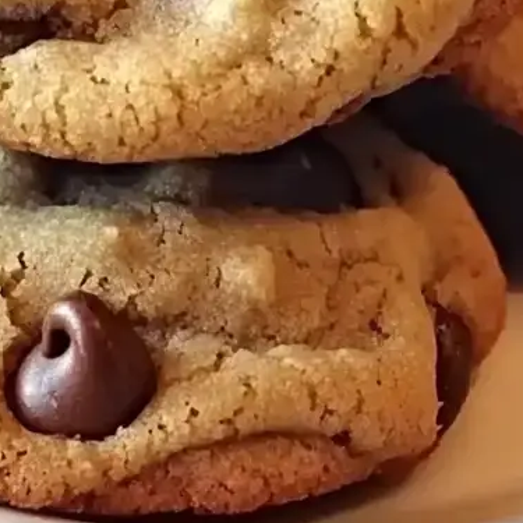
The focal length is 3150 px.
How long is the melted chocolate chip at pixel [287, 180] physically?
1.3cm
